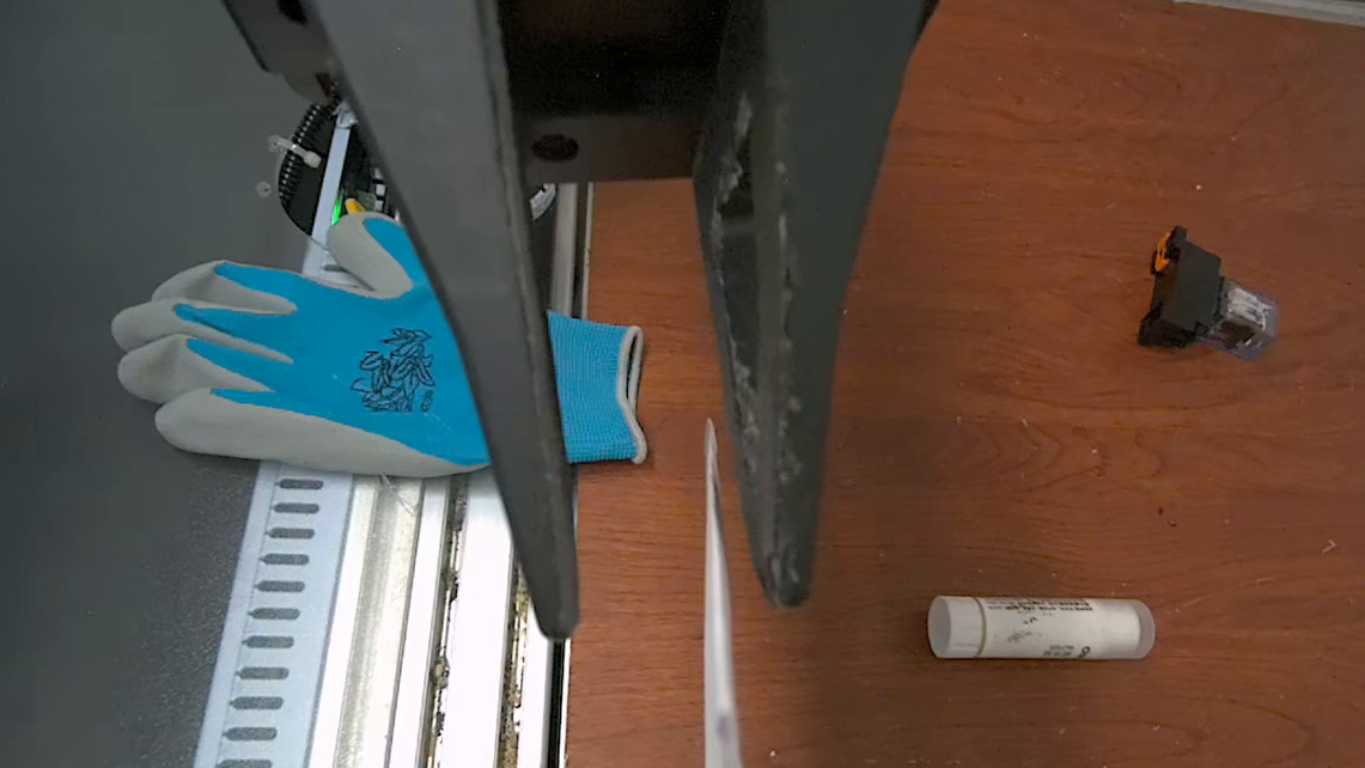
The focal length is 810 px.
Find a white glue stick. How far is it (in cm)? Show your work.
Pixel: (1044, 628)
Opposite edges: (928, 627), (1154, 628)
Span in the image = √((1154 − 928)² + (628 − 627)²) = 226 px
Real span ≈ 10.4 cm
Distance = focal length × real span ÷ span in the image = 810 × 10.4 ÷ 226 = 37.3 cm
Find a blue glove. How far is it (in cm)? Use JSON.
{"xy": [296, 369], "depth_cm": 34.7}
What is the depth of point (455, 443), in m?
0.35
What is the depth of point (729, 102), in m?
0.11
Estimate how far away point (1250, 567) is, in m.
0.41
